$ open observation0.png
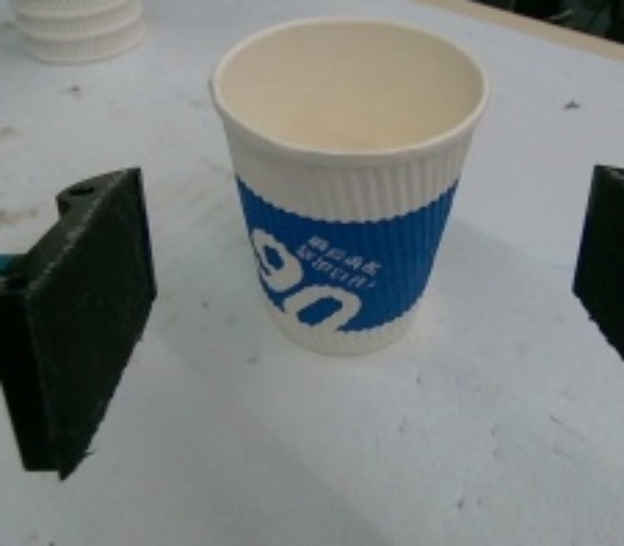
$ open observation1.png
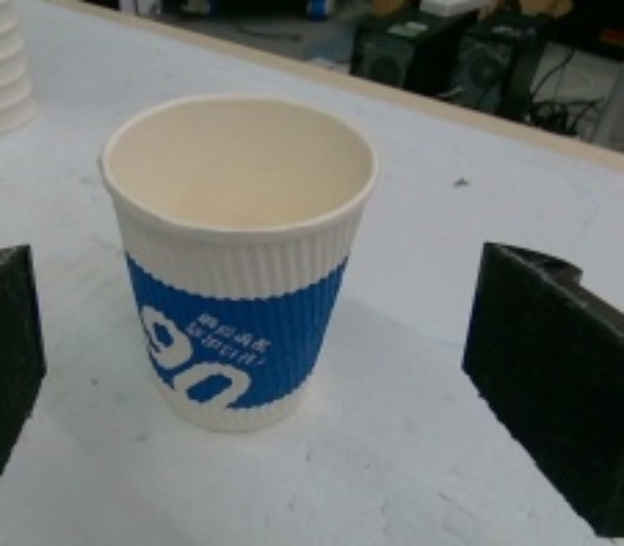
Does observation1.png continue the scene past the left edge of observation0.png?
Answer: no
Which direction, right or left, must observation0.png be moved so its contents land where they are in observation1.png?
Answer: left
